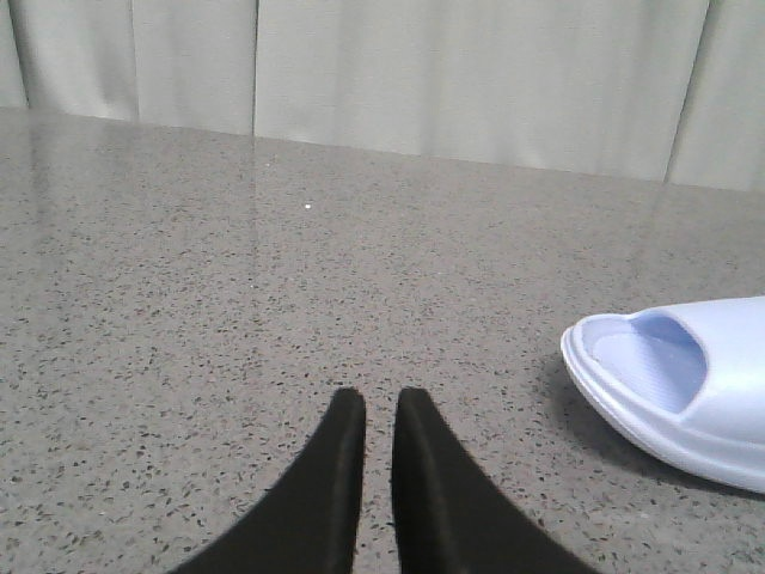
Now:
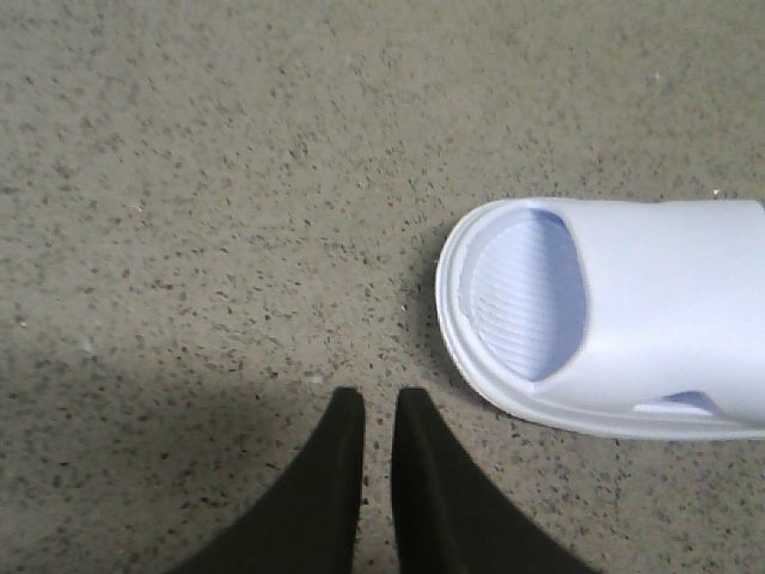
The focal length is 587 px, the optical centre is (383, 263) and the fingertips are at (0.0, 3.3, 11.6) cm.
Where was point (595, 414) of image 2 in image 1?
[754, 448]
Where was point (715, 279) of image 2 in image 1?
out of view
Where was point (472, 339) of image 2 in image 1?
[609, 377]
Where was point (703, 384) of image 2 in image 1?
out of view
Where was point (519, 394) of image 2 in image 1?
[666, 424]
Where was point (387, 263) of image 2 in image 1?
[515, 375]
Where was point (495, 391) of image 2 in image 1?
[644, 427]
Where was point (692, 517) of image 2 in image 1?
out of view
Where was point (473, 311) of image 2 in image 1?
[601, 360]
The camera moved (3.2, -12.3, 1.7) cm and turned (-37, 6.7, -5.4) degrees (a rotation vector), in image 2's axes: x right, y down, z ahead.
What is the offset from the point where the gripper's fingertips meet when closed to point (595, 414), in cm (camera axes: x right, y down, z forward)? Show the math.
In image 1: (754, 448)
Lens distortion: small
Without the rotation = (754, 448) rotated by (37, -6.7, 5.4) degrees = (662, 86)
Shift in y = 86 − 414 = -328 px
Pixels from centre = 86 − 263 = -177 px
Depth = (focal length × move down − pixels from centre × move ahead) ÷ shift = (587 × (-12.3) − (-177) × 1.7) ÷ (-328) = (-7220.1 − (-300.9)) ÷ (-328) = -6919.2 ÷ (-328) = 21.1 cm
Right of the camera = (x − centre x) × depth ÷ focal length = (595 − 383) × 21.1 ÷ 587 = 7.6 cm
Down from the camera = (y − centre y) × depth ÷ focal length = (414 − 263) × 21.1 ÷ 587 = 5.4 cm
From the fingertips = (right, down, depth) − fingertips = (7.6, 5.4, 21.1) − (0.0, 3.3, 11.6) = (7.6, 2.1, 9.5) cm
If I closed now, would that point be between the fingertips? no
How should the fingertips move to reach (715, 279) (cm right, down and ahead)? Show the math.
In image 1: out of view, so can't triangulate
Estimated depth ≈ 20.8 cm
Right of the camera ≈ 11.6 cm
Down from the camera ≈ 0.6 cm
From the fingertips = (right, down, depth) − fingertips = (11.6, 0.6, 20.8) − (0.0, 3.3, 11.6) = (11.6, -2.7, 9.2) cm
If I closed now, would that point be between the fingertips? no
